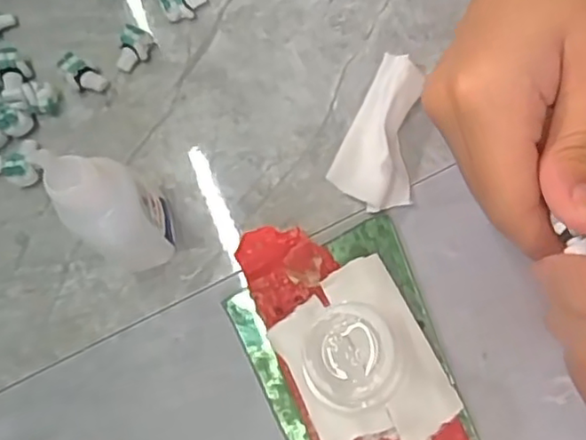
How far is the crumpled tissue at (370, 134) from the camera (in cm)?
24.2
